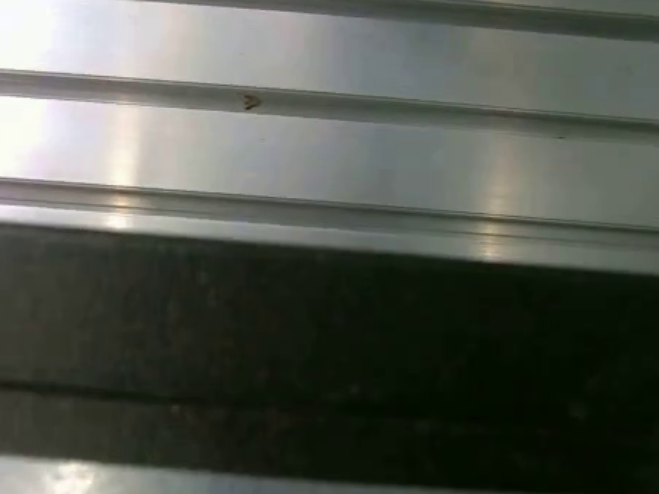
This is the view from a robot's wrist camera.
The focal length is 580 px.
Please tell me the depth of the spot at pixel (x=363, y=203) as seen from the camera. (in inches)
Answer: Approximately 8.4 inches.
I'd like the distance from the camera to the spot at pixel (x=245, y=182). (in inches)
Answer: 8.3 inches.
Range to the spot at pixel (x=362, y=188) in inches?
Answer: 8.4 inches or so.
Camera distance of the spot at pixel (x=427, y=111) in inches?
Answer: Close to 8.6 inches.
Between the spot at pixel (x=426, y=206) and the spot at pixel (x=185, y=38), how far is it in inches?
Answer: About 4.2 inches, straight-line.
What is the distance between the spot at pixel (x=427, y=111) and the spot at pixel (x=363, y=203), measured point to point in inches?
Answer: About 1.6 inches.
